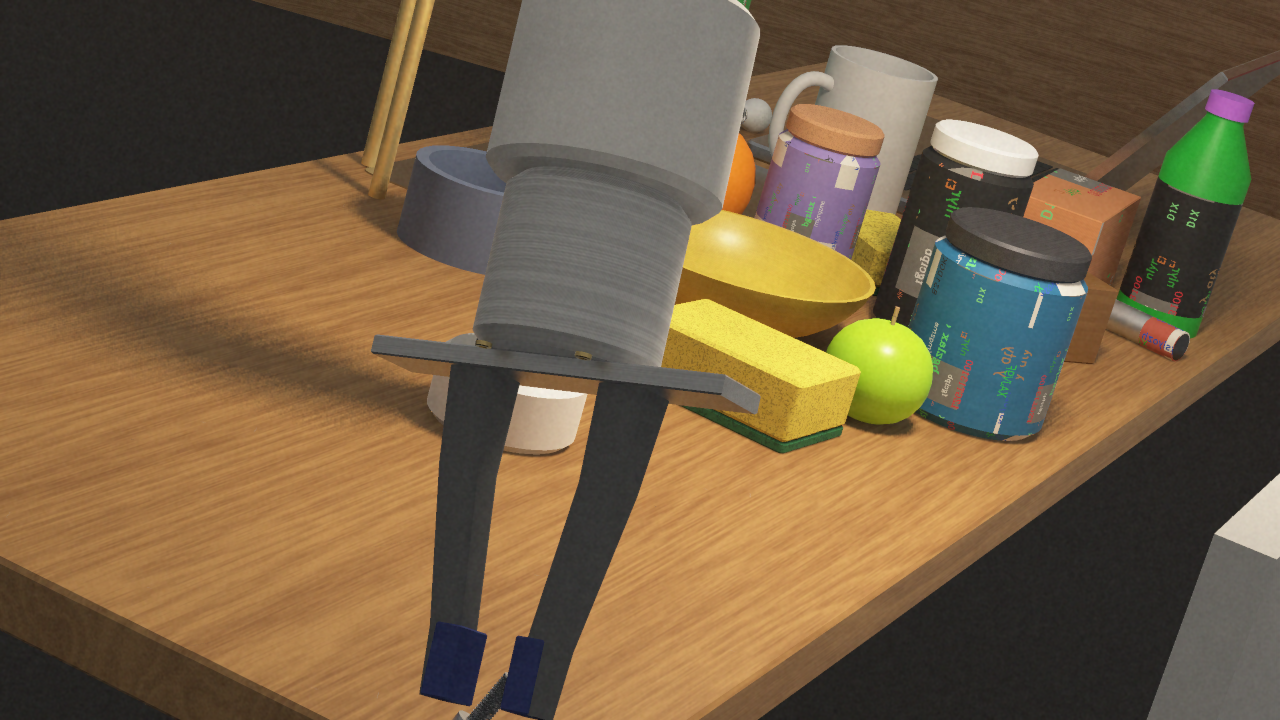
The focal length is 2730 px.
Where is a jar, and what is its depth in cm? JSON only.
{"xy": [998, 321], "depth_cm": 149.7}
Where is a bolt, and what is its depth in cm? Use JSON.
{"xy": [487, 703], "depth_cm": 77.9}
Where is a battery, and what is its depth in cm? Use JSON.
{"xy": [1148, 331], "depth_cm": 179.5}
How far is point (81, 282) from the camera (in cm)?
136.4
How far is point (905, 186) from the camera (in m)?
2.007
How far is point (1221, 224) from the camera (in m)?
1.833
